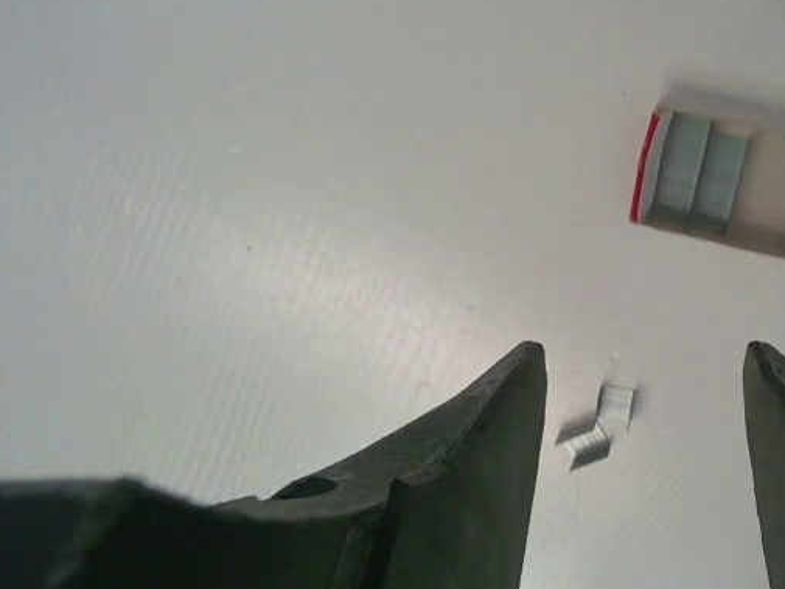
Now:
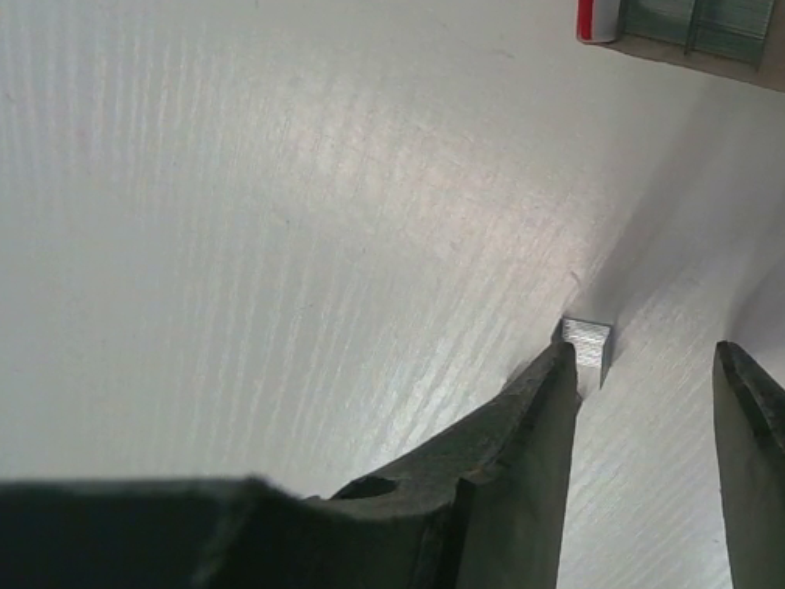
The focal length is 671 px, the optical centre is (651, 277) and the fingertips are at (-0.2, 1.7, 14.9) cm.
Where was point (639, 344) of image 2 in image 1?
[656, 403]
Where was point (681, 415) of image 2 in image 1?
[682, 452]
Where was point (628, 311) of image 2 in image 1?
[647, 380]
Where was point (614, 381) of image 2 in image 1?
[637, 429]
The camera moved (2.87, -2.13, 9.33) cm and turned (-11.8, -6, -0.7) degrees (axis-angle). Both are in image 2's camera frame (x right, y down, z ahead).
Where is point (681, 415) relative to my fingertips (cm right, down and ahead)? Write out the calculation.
Match in image 1: (682, 452)
Lens distortion: small
With the camera's turn undone = (682, 452) rotated by (11.8, 6, 0.7) degrees = (750, 312)
Shift in y = 312 - 415 = -103 px
Pixels from centre = 312 - 277 = 35 px
Depth = (focal length · move down - pixels from centre · move ahead) / shift = (671 · (-2.13) - 35 · 9.33) / (-103) = (-1429.23 - 326.55) / (-103) = -1755.78 / (-103) = 17.0 cm
Right of the camera = (x - centre x) · depth / focal length = (681 - 651) · 17.0 / 671 = 0.8 cm
Down from the camera = (y - centre y) · depth / focal length = (415 - 277) · 17.0 / 671 = 3.5 cm
Offset = (right, down, depth) - fingertips = (0.8, 3.5, 17.0) - (-0.2, 1.7, 14.9) = (1.0, 1.8, 2.1) cm
Between the fingers? no
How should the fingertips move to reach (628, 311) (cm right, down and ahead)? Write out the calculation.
Match in image 1: (647, 380)
Lens distortion: small
With the camera's turn undone = (647, 380) rotated by (11.8, 6, 0.7) degrees = (717, 241)
Shift in x = 717 - 628 = 89 px
Pixels from centre = 717 - 651 = 66 px
Depth = (focal length · move right - pixels from centre · move ahead) / shift = (671 · 2.87 - 66 · 9.33) / 89 = (1925.77 - 615.78) / 89 = 1309.99 / 89 = 14.7 cm
Right of the camera = (x - centre x) · depth / focal length = (628 - 651) · 14.7 / 671 = -0.5 cm
Down from the camera = (y - centre y) · depth / focal length = (311 - 277) · 14.7 / 671 = 0.7 cm
Offset = (right, down, depth) - fingertips = (-0.5, 0.7, 14.7) - (-0.2, 1.7, 14.9) = (-0.3, -1.0, -0.2) cm
Between the fingers? maybe
